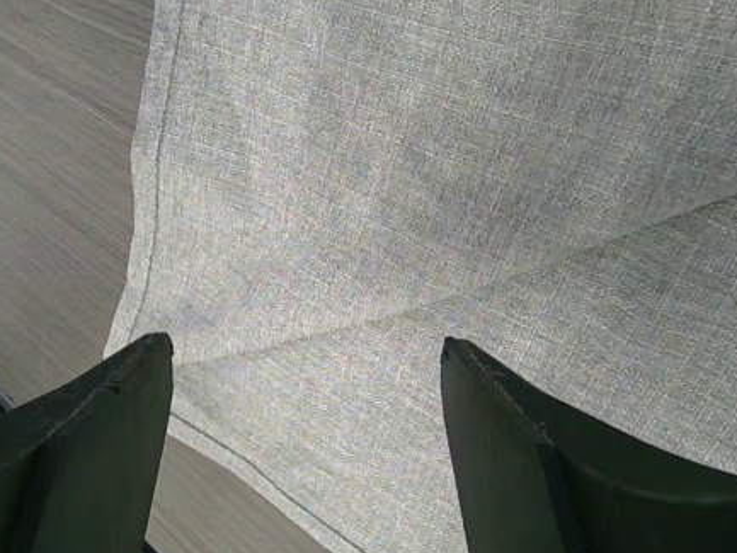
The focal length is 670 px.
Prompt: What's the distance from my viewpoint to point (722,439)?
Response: Around 17 cm.

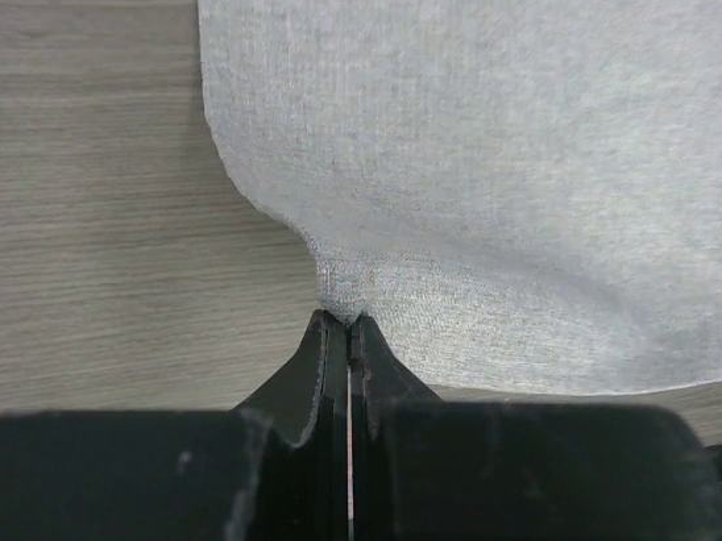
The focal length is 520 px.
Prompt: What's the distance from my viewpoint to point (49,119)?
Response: Around 21 cm.

